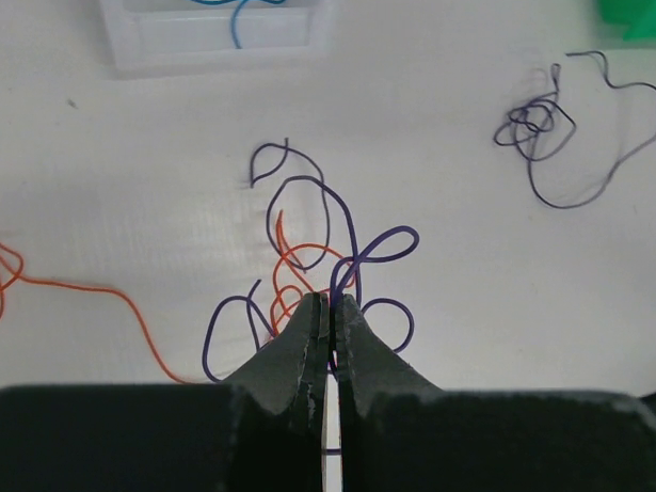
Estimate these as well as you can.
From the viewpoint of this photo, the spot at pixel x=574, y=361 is 38 cm away.
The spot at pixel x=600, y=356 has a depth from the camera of 39 cm.
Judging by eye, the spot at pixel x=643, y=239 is 40 cm from the camera.
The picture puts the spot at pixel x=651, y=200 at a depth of 40 cm.
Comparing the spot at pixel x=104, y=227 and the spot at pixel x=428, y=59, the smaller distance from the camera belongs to the spot at pixel x=104, y=227.
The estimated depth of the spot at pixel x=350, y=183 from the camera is 31 cm.
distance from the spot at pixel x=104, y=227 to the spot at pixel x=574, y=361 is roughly 37 cm
